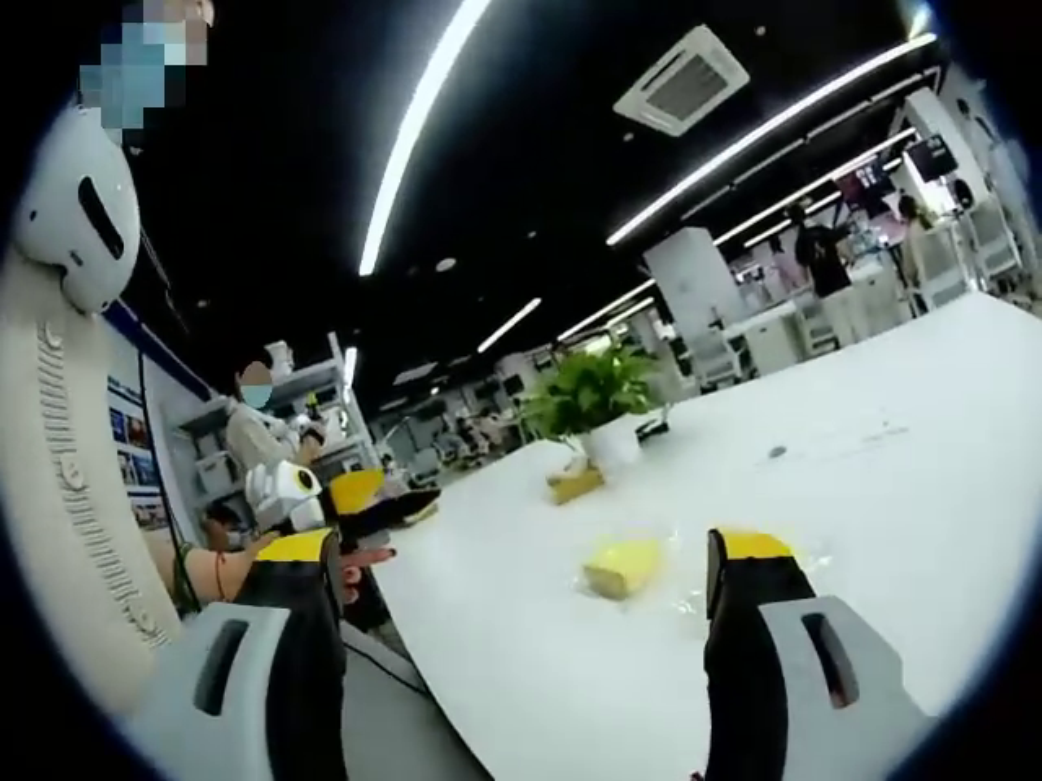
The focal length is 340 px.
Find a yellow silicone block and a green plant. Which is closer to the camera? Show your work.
Yellow silicone block: at (621, 570), depth ≈ 34.2 cm
Green plant: at (595, 389), depth ≈ 82.0 cm
Compare the depths: 34.2 < 82.0
Closer: yellow silicone block
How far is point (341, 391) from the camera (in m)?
2.330
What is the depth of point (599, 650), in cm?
26.6
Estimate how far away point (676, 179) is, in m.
3.100
